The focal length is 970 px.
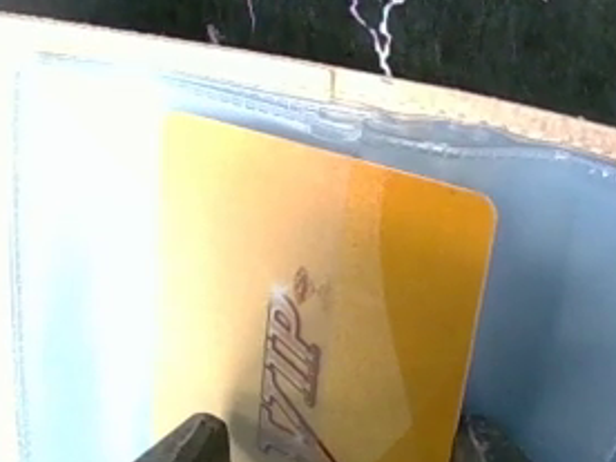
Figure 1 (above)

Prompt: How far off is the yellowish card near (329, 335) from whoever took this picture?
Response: around 0.140 meters

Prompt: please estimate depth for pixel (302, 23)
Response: around 0.151 meters

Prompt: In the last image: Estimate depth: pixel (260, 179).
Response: around 0.141 meters

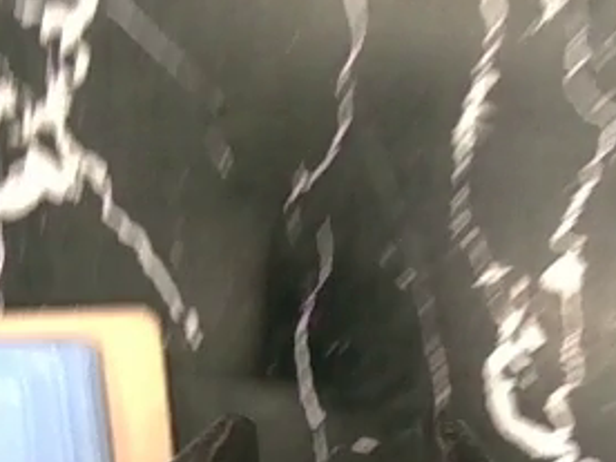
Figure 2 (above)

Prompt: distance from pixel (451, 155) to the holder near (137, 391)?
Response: around 0.085 meters

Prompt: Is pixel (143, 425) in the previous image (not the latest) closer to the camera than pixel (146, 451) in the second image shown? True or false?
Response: true

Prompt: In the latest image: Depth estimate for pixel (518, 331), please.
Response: around 0.204 meters

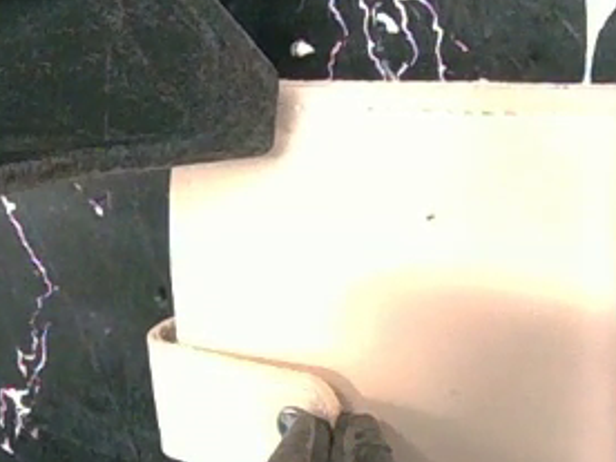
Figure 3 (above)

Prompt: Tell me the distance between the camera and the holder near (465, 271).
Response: around 0.146 meters

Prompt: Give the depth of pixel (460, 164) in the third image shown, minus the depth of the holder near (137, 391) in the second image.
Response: -0.070 meters

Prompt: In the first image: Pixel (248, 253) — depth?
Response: around 0.144 meters

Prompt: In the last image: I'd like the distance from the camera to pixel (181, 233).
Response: around 0.164 meters

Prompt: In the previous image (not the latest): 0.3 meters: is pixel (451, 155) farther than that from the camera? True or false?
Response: false

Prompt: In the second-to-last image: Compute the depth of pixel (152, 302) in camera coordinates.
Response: around 0.211 meters

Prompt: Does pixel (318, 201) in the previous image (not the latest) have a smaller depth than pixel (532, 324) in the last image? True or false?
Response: false

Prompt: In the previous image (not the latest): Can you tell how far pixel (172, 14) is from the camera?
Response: around 0.199 meters

